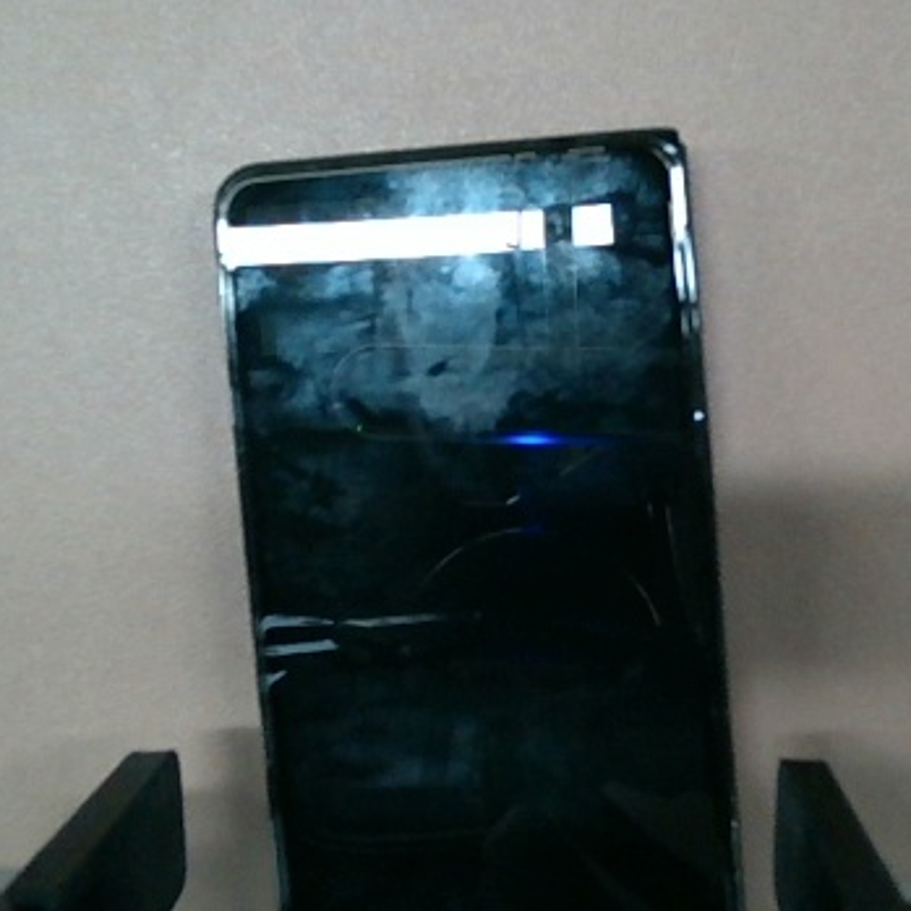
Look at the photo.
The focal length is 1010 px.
Input: How distant is the phone seen at (473,572) from the gripper fingertips?
Options: 2.2 cm | 3.8 cm | 6.5 cm
Output: 3.8 cm
